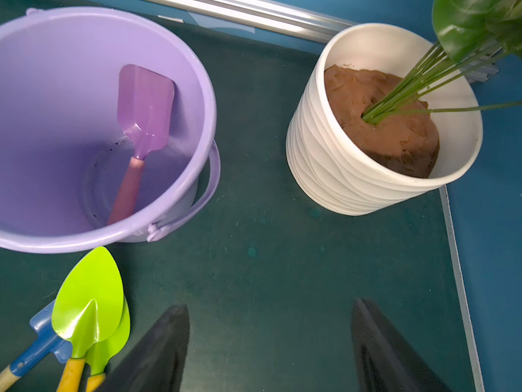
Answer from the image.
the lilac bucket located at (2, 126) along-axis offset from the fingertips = 16.3 centimeters
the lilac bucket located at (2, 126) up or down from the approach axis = Up
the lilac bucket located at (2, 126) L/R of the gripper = Left
